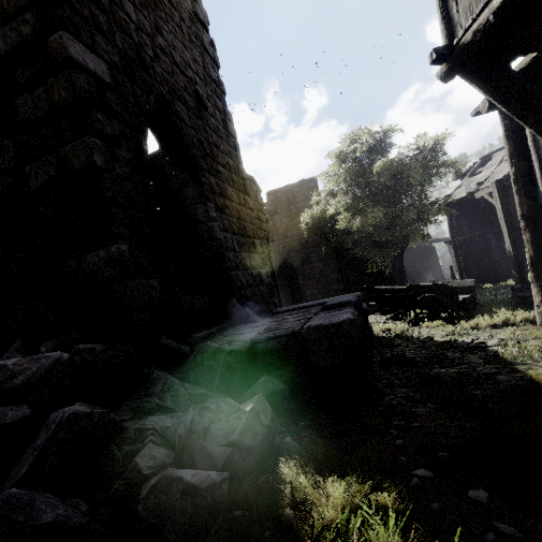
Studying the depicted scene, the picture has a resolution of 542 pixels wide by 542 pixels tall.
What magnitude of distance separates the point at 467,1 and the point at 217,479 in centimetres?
694

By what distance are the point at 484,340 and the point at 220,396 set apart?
629cm

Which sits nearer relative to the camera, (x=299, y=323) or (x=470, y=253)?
(x=299, y=323)

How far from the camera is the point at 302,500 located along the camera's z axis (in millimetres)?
1695

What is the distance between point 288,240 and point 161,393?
25.4 meters

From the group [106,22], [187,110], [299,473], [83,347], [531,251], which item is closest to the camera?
[299,473]

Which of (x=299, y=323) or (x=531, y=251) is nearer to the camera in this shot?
(x=299, y=323)

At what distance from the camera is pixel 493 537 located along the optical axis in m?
1.39

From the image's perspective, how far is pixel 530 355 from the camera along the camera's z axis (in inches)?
207

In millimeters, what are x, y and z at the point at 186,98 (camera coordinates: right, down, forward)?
(-1730, -3479, 7047)

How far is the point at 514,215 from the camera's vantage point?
22.9 metres

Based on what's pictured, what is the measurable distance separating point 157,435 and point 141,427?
0.54 feet

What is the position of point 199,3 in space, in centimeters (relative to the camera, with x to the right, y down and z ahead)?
(-194, -708, 939)

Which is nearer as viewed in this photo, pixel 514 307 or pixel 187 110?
pixel 187 110

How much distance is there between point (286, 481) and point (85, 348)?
213cm

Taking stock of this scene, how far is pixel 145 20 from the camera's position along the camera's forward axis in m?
6.13

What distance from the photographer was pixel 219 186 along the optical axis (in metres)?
7.63

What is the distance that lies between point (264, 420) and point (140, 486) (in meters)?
0.99

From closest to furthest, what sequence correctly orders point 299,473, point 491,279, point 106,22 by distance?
point 299,473, point 106,22, point 491,279

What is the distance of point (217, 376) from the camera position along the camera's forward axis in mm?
3459

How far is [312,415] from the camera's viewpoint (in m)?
3.25

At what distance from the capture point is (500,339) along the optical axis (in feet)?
22.8

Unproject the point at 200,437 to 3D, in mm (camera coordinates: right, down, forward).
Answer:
(-467, 1092, 2184)
